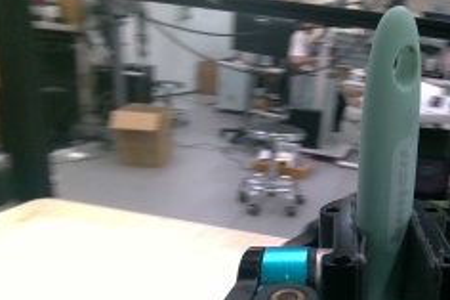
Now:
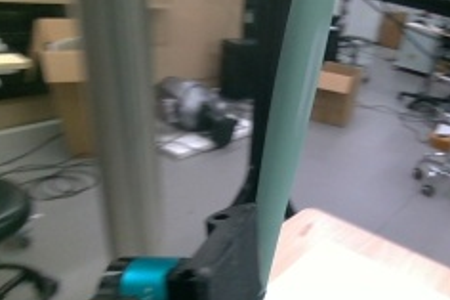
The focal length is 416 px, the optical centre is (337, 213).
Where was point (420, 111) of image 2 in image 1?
[243, 144]
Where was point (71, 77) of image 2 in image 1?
out of view
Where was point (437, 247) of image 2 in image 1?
hidden
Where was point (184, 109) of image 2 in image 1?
out of view
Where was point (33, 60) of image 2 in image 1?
out of view
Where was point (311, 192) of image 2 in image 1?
hidden
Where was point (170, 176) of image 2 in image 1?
out of view
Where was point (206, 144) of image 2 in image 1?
out of view
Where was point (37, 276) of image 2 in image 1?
out of view
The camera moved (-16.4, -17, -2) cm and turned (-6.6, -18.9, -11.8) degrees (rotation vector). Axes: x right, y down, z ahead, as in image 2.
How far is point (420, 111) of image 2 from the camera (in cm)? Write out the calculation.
Match in image 1: (243, 144)
Lens distortion: small
Corrected for the turn = (243, 144) rotated by (6.6, 18.9, 11.8) degrees = (402, 91)
Disparity in y = 91 - 111 = -20 px
Pixels from centre = 91 - 213 = -122 px
Depth = (focal length * move down - pixels from centre * move ahead) / disparity = (416 * (-17) - (-122) * (-2)) / (-20) = (-7072 - 244) / (-20) = -7316 / (-20) = 365.8 cm
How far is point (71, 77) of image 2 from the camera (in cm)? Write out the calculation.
Match in image 1: out of view, so can't triangulate
Depth: about 172.3 cm
